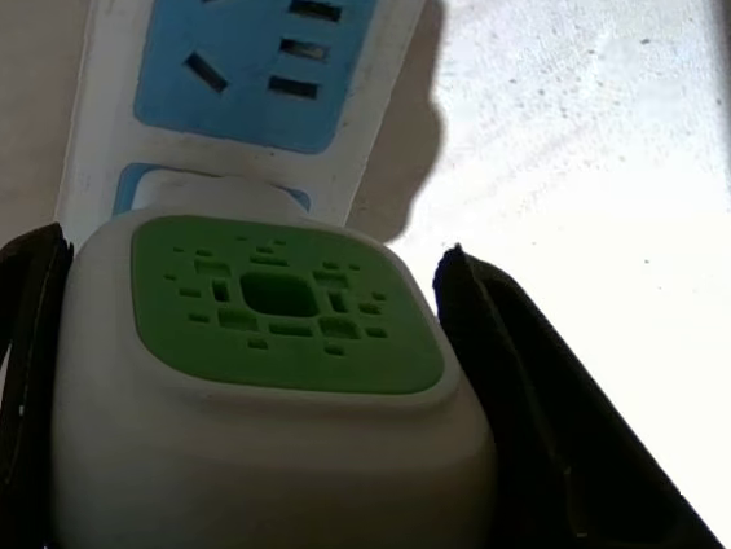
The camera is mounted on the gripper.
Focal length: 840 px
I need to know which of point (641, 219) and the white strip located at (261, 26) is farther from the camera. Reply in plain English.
Between point (641, 219) and the white strip located at (261, 26), the object deeper in the scene is point (641, 219).

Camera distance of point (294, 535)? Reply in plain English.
From where the picture was taken, point (294, 535) is about 7.6 cm away.

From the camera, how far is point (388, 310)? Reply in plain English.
The camera's distance to point (388, 310) comes out to 9.5 cm.

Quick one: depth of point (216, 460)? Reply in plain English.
Looking through the camera, point (216, 460) is about 7.5 cm away.

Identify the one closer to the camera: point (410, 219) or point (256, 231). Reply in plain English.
Of point (410, 219) and point (256, 231), the lower depth value goes to point (256, 231).

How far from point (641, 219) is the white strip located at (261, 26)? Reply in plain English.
Going straight from the white strip located at (261, 26) to point (641, 219) covers 11.8 cm.

